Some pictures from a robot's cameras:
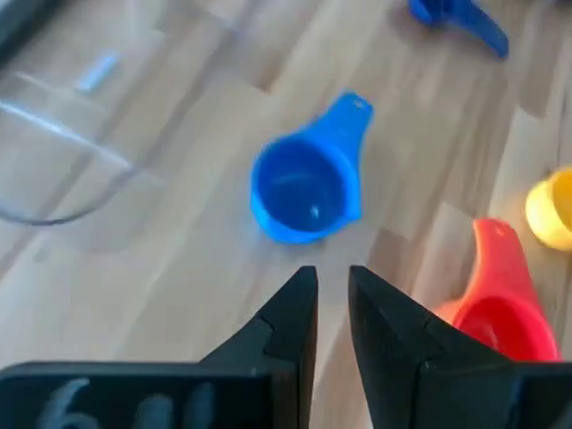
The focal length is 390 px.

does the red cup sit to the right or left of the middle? right
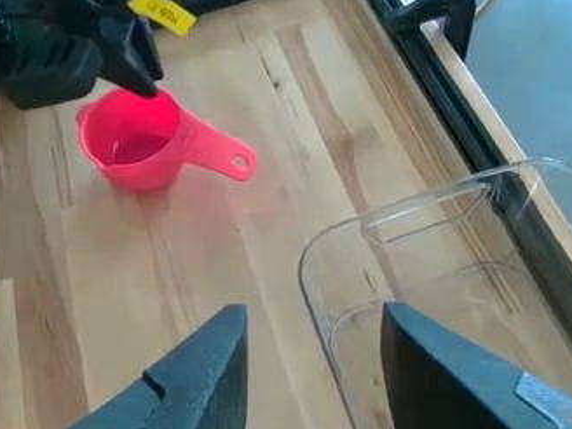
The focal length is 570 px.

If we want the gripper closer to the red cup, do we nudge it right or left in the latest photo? left
